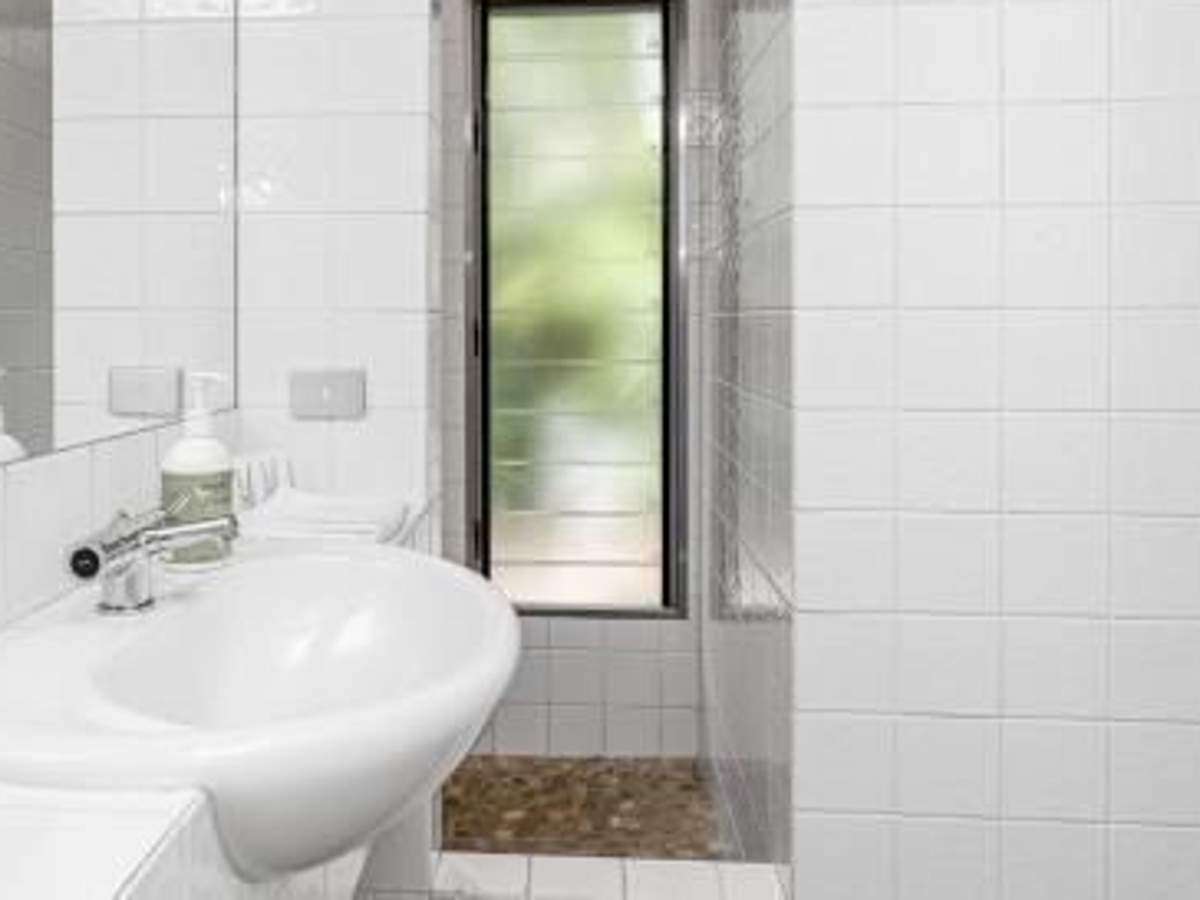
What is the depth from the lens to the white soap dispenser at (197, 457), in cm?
133.9
